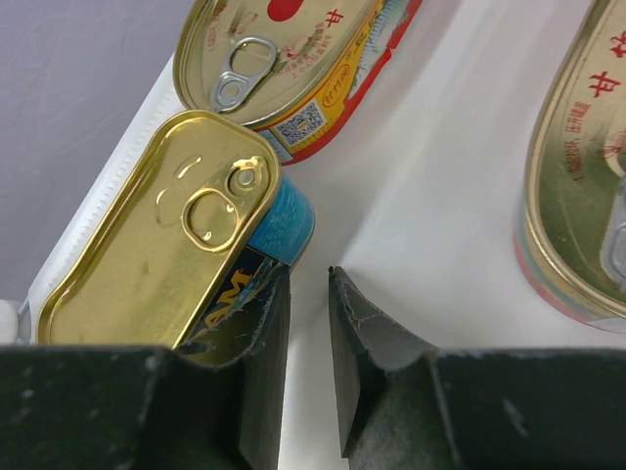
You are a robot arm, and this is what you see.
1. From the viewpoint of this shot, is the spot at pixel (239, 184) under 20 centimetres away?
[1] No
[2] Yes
[2] Yes
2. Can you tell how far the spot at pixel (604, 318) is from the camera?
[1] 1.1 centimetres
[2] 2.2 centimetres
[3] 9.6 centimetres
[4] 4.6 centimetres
[3] 9.6 centimetres
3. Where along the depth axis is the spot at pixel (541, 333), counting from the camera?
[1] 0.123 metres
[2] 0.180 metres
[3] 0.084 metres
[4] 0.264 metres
[1] 0.123 metres
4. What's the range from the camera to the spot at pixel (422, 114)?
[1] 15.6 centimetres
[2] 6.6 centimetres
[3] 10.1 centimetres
[1] 15.6 centimetres
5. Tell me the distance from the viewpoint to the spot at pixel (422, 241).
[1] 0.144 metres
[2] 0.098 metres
[1] 0.144 metres
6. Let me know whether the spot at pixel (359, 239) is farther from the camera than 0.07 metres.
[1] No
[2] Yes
[2] Yes
